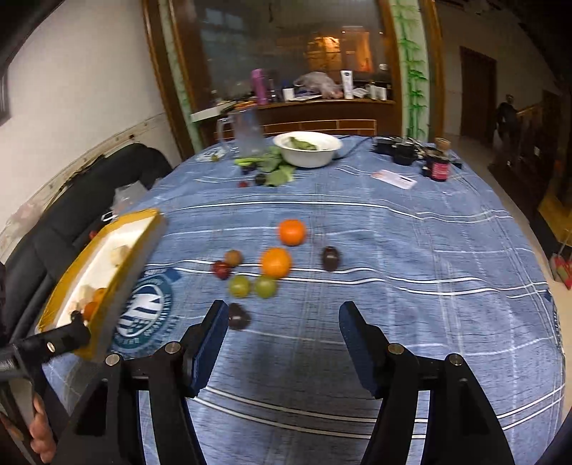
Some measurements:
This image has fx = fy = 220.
Please estimate how far the surface at x=325, y=215 lies from the surface at x=283, y=353.
Options: 8 inches | 2 inches | 4 inches
=> 8 inches
Please estimate how far the surface at x=216, y=75 lies from the surface at x=429, y=144.
Options: 96 inches | 289 inches | 56 inches | 167 inches
=> 56 inches
Please estimate how far the surface at x=449, y=289 lies from the surface at x=316, y=318.
Options: 6 inches | 3 inches
=> 6 inches
